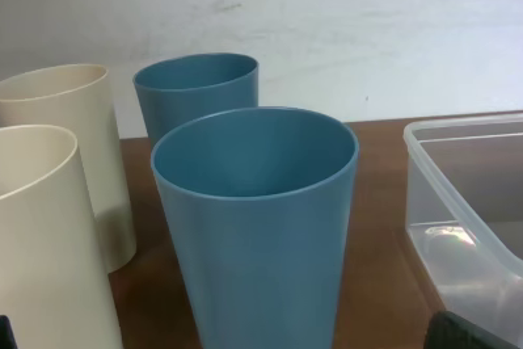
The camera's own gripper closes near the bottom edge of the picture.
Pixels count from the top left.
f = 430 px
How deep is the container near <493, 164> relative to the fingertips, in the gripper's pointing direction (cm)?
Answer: Around 25.6 cm to go.
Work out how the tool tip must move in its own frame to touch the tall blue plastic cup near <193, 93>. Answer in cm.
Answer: About 2.1 cm left, 0.3 cm up and 21.0 cm forward.
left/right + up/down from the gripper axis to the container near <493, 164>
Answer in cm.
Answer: The sideways and vertical offset from the gripper's axis to the container near <493, 164> is 22.5 cm right and 6.8 cm down.
